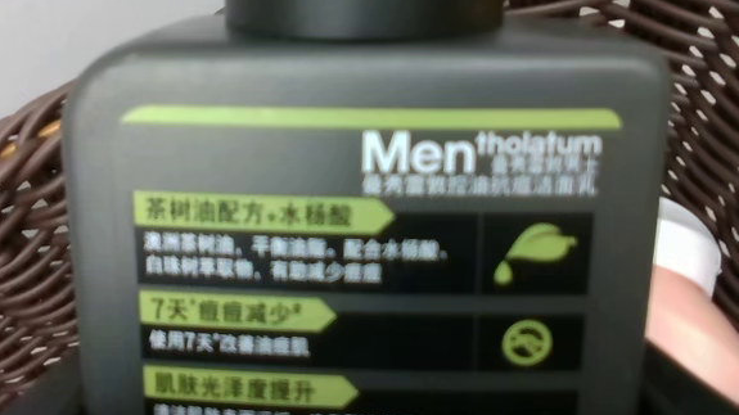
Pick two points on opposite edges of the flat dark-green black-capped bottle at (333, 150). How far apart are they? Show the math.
True span ≈ 5.6 cm
Opposite edges: (66, 150), (662, 150)
Span in the image = 662 - 66 = 596 px
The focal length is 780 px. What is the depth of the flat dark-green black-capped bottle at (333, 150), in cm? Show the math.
Distance from the camera = focal length × true span / span in the image = 780 × 5.6 / 596 = 7.3 cm
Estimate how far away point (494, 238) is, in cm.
7.4
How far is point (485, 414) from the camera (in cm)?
7.9
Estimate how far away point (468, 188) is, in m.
0.073
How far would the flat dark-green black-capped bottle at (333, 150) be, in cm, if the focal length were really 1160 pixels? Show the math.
Distance from the camera = focal length × true span / span in the image = 1160 × 5.6 / 596 = 10.9 cm
